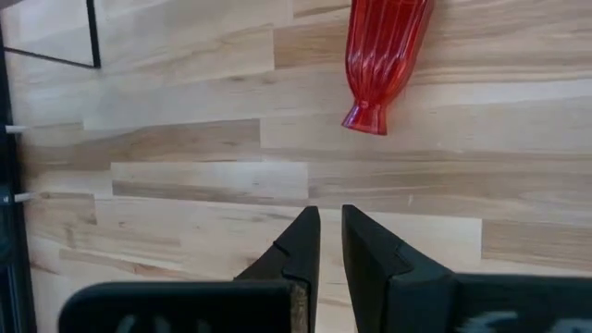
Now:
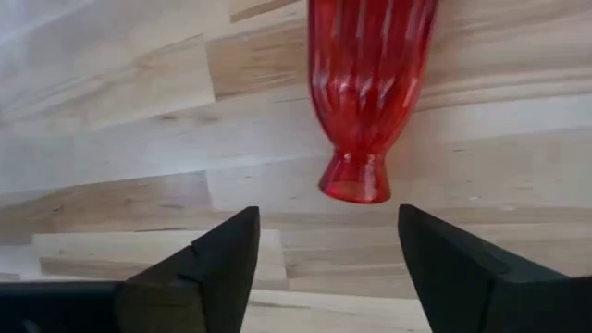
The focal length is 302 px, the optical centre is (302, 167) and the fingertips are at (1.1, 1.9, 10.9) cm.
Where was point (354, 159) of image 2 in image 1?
[367, 106]
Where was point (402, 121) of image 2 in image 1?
[399, 86]
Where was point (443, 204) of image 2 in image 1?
[420, 148]
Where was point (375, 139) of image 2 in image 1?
[381, 95]
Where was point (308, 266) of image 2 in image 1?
[324, 189]
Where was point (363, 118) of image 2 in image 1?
[375, 80]
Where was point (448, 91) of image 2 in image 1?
[430, 74]
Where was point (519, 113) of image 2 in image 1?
[473, 91]
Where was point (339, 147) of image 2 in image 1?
[358, 98]
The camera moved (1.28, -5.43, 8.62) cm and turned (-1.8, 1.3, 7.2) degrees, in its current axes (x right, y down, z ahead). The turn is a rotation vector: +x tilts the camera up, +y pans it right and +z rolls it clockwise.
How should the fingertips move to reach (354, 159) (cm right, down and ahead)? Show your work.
In image 1: (367, 106)
Lens distortion: small
Without the rotation = (367, 106) rotated by (1.8, -1.3, -7.2) degrees = (352, 89)
Disparity in y = 89 - 159 = -70 px
Pixels from centre = 89 - 167 = -78 px
Depth = (focal length * move down - pixels from centre * move ahead) / disparity = (302 * (-5.43) - (-78) * 8.62) / (-70) = (-1639.86 - (-672.36)) / (-70) = -967.5 / (-70) = 13.8 cm
Right of the camera = (x - centre x) * depth / focal length = (354 - 302) * 13.8 / 302 = 2.4 cm
Down from the camera = (y - centre y) * depth / focal length = (159 - 167) * 13.8 / 302 = -0.4 cm
Offset = (right, down, depth) - fingertips = (2.4, -0.4, 13.8) - (1.1, 1.9, 10.9) = (1.3, -2.3, 2.9) cm
Between the fingers? no
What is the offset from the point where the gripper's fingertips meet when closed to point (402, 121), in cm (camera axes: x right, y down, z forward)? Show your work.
In image 1: (399, 86)
Lens distortion: small
Without the rotation = (399, 86) rotated by (1.8, -1.3, -7.2) degrees = (381, 65)
Disparity in y = 65 - 121 = -56 px
Pixels from centre = 65 - 167 = -102 px
Depth = (focal length * move down - pixels from centre * move ahead) / disparity = (302 * (-5.43) - (-102) * 8.62) / (-56) = (-1639.86 - (-879.24)) / (-56) = -760.62 / (-56) = 13.6 cm
Right of the camera = (x - centre x) * depth / focal length = (402 - 302) * 13.6 / 302 = 4.5 cm
Down from the camera = (y - centre y) * depth / focal length = (121 - 167) * 13.6 / 302 = -2.1 cm
Offset = (right, down, depth) - fingertips = (4.5, -2.1, 13.6) - (1.1, 1.9, 10.9) = (3.4, -4.0, 2.7) cm
Between the fingers? no
